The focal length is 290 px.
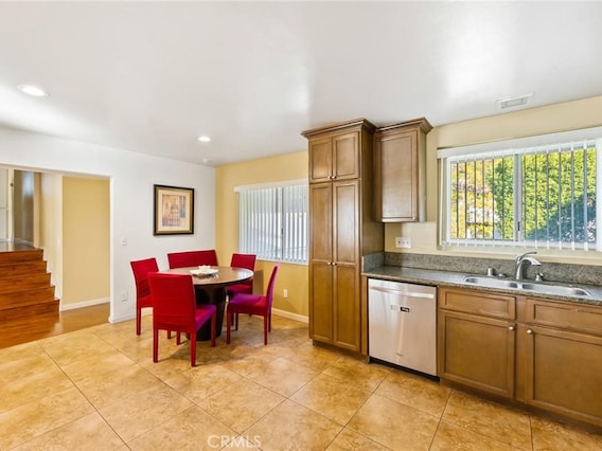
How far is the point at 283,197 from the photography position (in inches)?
171

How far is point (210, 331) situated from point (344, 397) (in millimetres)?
1817

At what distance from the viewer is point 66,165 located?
346 cm

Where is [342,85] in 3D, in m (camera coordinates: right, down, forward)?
(0.31, -1.05, 2.21)

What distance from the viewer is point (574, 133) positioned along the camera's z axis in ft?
8.12

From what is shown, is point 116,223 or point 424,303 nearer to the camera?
point 424,303

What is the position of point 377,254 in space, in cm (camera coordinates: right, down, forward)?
(83, 32, 323)

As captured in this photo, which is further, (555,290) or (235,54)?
(555,290)

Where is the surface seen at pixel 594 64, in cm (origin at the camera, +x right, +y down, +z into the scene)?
(187, -104, 196)

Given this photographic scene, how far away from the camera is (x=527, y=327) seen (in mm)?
2198

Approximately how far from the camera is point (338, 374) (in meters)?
2.72

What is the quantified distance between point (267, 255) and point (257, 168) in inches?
54.6

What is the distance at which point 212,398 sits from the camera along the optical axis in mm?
2273

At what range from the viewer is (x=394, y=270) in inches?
121

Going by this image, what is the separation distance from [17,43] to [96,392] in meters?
2.50

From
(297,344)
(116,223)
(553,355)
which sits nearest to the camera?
(553,355)

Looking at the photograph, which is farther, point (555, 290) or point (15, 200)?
point (15, 200)

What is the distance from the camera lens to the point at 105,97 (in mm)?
2358

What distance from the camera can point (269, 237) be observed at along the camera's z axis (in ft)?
14.8

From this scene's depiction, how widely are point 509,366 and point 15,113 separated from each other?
4.75 meters

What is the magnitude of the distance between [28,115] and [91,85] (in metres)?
1.18

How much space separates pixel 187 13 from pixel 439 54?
1464 mm

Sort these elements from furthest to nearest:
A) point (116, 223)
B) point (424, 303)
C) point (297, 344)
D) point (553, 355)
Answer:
1. point (116, 223)
2. point (297, 344)
3. point (424, 303)
4. point (553, 355)
